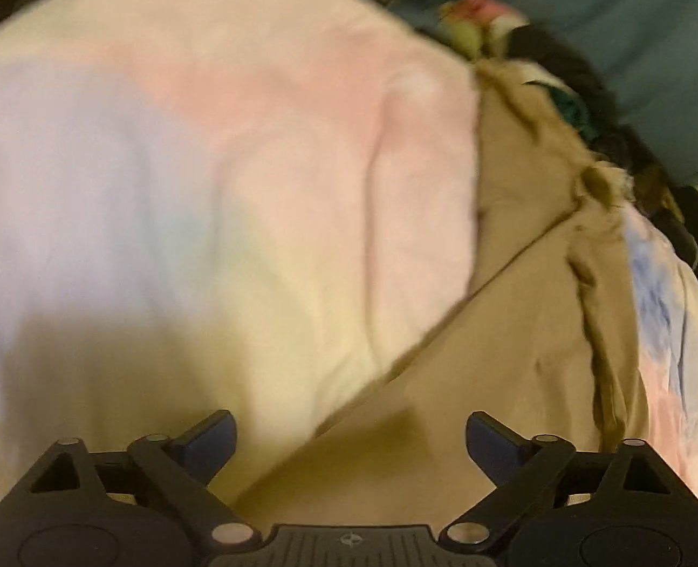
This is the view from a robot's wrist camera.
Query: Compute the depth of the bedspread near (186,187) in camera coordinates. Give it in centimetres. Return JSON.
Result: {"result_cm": 21.4}
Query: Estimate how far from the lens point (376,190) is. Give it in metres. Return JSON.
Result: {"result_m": 0.283}
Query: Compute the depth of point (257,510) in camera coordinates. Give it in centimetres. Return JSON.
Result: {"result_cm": 16.0}
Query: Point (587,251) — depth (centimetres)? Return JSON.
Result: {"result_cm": 37.2}
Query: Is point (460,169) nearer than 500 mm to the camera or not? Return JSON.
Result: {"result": true}
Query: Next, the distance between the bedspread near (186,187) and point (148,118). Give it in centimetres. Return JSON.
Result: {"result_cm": 6.2}
